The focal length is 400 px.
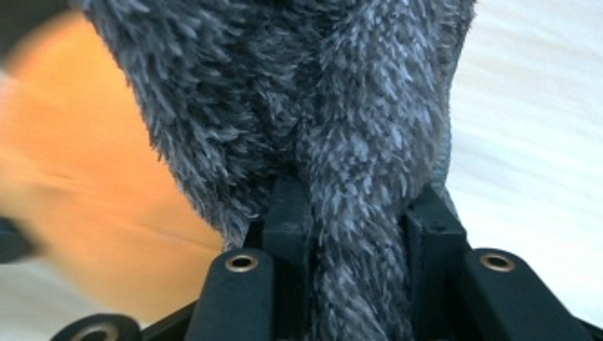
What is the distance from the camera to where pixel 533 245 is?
7.85 inches

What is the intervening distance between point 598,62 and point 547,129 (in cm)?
7.8

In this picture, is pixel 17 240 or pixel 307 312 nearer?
pixel 307 312

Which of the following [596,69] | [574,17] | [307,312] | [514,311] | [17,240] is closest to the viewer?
[514,311]

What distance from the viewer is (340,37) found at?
84 mm

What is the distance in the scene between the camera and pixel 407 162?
0.08 meters

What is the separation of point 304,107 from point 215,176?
0.081 ft

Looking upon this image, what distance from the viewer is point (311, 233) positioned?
78 millimetres

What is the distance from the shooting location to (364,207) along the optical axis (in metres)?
0.08

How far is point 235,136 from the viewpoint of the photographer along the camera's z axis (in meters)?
0.08

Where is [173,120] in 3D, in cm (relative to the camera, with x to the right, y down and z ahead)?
(-2.6, -1.0, 8.2)

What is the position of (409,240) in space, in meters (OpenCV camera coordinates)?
(0.021, 0.014, 0.076)

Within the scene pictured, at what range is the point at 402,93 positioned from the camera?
0.258 feet

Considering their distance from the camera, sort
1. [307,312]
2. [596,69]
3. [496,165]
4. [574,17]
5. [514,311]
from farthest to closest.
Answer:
[574,17]
[596,69]
[496,165]
[307,312]
[514,311]

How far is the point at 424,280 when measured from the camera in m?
0.07

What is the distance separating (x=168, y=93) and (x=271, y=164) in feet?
0.09

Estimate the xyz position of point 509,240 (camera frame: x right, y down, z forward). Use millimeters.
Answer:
(109, 36, 202)

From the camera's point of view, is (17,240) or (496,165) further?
(496,165)

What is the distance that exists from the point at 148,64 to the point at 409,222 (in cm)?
5.9

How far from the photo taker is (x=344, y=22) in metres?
0.08

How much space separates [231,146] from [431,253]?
0.05m

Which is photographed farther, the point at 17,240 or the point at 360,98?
the point at 17,240
